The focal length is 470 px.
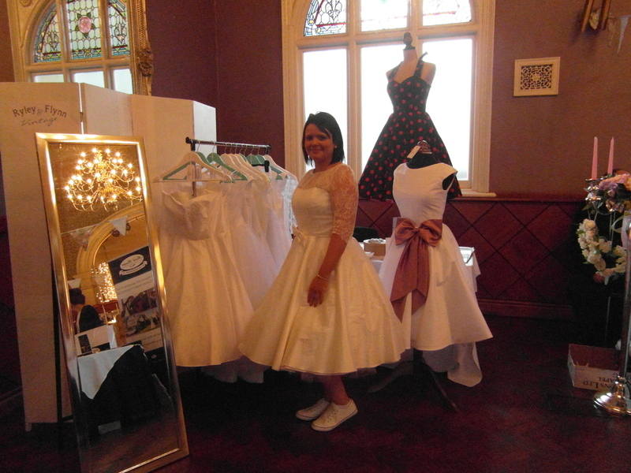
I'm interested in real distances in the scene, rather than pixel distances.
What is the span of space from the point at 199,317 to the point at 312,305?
556 millimetres

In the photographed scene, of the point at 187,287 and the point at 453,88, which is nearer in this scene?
the point at 187,287

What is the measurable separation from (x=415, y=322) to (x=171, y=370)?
1.16 metres

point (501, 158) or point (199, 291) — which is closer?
point (199, 291)

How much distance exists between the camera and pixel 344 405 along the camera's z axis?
2270 millimetres

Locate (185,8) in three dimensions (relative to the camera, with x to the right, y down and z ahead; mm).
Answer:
(-1038, -1827, 3785)

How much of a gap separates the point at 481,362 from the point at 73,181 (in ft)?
8.31

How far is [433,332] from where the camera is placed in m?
2.26

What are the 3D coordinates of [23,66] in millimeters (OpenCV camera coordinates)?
(-1386, -806, 2244)

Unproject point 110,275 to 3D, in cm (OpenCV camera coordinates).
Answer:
(-84, 16, 193)

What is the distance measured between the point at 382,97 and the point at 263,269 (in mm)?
2368

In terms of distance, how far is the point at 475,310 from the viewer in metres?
2.29

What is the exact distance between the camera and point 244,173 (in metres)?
2.45

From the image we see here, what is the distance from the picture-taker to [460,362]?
2709 mm

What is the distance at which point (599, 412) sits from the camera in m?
2.38

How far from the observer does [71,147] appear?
73.9 inches

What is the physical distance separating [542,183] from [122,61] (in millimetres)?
3197

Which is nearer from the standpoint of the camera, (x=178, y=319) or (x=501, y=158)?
(x=178, y=319)

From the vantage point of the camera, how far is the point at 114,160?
1.99m

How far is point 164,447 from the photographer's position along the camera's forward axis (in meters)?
2.01

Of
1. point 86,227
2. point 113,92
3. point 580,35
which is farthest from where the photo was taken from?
point 580,35

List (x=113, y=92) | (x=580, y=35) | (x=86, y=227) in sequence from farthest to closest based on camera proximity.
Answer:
1. (x=580, y=35)
2. (x=113, y=92)
3. (x=86, y=227)

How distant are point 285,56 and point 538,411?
336cm
